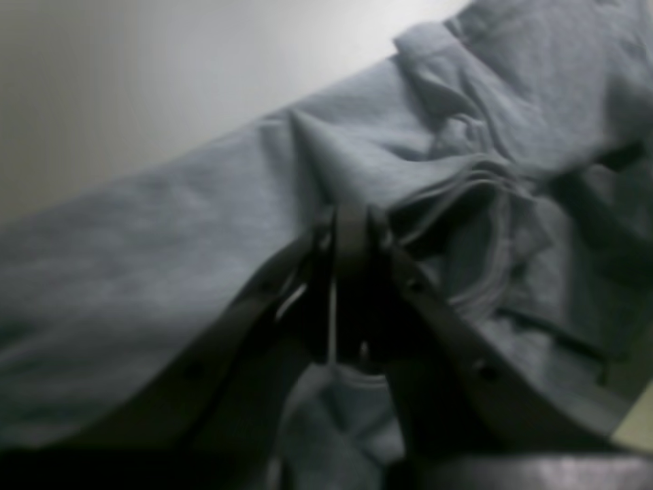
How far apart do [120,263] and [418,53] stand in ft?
0.578

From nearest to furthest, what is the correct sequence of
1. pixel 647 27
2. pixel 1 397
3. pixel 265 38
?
pixel 1 397 < pixel 265 38 < pixel 647 27

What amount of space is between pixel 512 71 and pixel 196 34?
16.8 centimetres

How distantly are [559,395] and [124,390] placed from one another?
0.644ft

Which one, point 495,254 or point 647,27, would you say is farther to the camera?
point 647,27

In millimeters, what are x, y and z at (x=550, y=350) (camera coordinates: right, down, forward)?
(117, 55, 184)

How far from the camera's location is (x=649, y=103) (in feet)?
0.728

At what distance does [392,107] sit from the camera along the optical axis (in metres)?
0.191

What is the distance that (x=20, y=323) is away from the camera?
0.130m

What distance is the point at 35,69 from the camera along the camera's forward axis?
0.153 meters

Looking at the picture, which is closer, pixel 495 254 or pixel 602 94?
pixel 495 254

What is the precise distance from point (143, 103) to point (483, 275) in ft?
0.526

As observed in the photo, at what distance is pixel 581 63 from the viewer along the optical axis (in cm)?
21.9

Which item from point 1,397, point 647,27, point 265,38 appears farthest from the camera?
point 647,27

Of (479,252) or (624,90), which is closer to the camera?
(479,252)

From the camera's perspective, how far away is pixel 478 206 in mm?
158

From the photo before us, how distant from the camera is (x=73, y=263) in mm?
143

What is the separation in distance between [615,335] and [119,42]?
28.9cm

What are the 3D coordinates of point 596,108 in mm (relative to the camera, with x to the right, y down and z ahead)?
(163, -82, 213)

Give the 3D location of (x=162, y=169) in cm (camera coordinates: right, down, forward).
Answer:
(-6.8, -3.2, 15.8)

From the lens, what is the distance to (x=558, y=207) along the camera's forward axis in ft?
0.652

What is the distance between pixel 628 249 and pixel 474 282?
118 millimetres

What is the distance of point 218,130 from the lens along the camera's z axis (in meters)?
0.166
